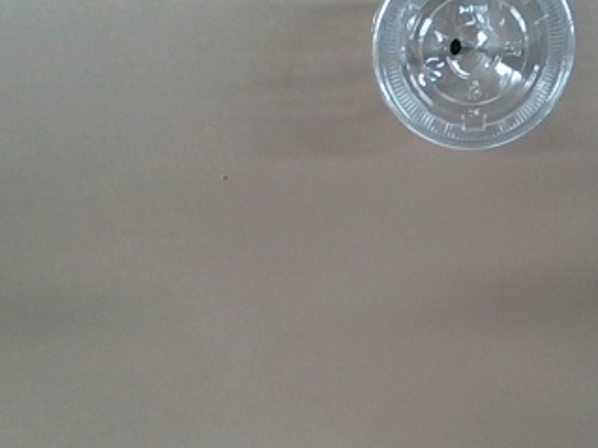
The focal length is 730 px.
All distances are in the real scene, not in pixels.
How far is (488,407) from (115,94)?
14.34 inches

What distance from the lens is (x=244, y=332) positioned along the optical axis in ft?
1.84

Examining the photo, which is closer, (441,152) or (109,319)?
(441,152)

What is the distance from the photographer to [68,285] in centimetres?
56.3

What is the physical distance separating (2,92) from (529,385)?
442 millimetres

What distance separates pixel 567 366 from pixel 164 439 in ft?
1.07

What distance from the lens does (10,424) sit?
1.980 feet

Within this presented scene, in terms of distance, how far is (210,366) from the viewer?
0.57m

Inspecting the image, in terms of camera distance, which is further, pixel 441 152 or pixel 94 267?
pixel 94 267

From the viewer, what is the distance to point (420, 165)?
510 mm

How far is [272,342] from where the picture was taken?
1.840 ft

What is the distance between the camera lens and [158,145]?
1.722 feet

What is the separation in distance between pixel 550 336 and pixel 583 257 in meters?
0.07

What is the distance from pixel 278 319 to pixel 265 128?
0.14 metres

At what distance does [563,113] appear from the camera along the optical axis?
49.0 cm

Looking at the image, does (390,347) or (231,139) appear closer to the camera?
(231,139)

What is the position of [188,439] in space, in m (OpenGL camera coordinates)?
(-0.088, -0.174, -0.593)

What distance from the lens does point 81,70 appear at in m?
0.52

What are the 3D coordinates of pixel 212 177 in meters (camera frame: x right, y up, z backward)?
(-0.060, 0.033, -0.528)

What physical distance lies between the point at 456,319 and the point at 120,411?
0.904 feet

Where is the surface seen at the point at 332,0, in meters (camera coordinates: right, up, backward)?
(0.023, 0.148, -0.484)
